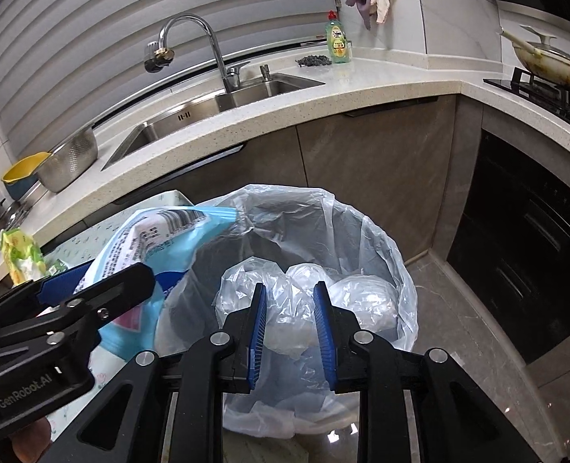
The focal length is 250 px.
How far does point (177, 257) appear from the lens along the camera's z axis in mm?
143

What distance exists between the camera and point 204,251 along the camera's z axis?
268 mm

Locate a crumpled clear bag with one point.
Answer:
[282, 301]

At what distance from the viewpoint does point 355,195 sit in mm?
622

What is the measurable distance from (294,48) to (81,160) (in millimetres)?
909

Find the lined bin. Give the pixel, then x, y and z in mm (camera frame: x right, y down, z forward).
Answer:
[383, 249], at (99, 18, 237)

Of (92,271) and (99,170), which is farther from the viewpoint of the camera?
(99,170)

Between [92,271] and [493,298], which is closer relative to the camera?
[92,271]

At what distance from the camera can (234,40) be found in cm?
75.7

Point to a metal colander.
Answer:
(71, 164)

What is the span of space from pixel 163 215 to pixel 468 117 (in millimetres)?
773

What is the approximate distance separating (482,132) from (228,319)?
762mm

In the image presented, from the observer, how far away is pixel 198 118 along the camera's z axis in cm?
80.3

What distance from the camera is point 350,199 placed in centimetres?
62.7

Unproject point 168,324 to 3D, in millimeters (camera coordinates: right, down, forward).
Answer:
(-104, 83, 194)

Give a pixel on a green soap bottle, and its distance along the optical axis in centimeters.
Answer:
(337, 41), 70.1 centimeters

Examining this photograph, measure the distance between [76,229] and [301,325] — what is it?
561 mm

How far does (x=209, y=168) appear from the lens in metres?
0.454

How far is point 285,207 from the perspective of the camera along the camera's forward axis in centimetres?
29.7

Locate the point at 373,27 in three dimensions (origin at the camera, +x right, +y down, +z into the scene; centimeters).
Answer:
(32.7, -76.1, 65.1)

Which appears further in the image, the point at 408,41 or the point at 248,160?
the point at 408,41
